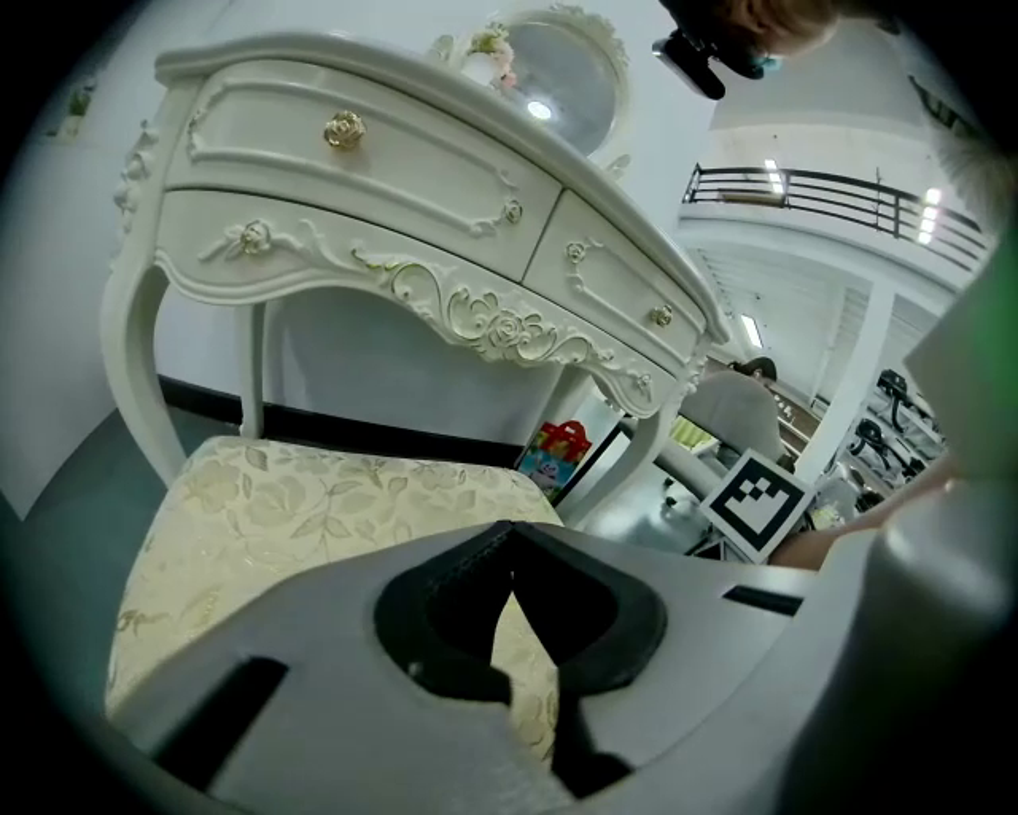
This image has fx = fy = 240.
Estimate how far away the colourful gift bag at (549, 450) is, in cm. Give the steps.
Physical size ~ 17.9 cm
Endpoints: (532, 438), (575, 469)
Size in pixels = sqrt((575 - 532)**2 + (469 - 438)**2) = 53 px
Depth = focal length * physical size / size in pixels = 240 * 17.9 / 53 = 81.1 cm
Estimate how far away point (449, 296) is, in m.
0.219
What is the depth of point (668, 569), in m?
0.061
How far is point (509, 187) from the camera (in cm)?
18.3
